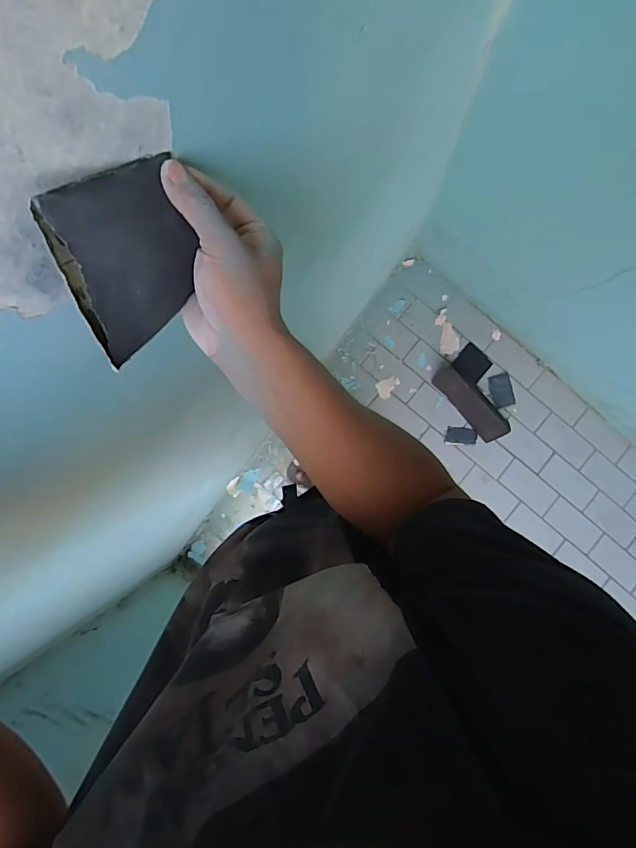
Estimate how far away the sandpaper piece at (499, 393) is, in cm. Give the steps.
Edges: (497, 373), (505, 408)
Physical span ≈ 12.3 cm
Apparent span = √((505 - 497)² + (408 - 373)²) = 36 px
Focal length ≈ 460 px
Distance = focal length · physical span / apparent span = 460 · 12.3 / 36 = 157.2 cm
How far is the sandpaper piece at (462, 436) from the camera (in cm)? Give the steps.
Edges: (444, 434), (477, 437)
Physical span ≈ 11.3 cm
Apparent span = √((477 - 444)² + (437 - 434)²) = 33 px
Distance = focal length · physical span / apparent span = 460 · 11.3 / 33 = 157.5 cm
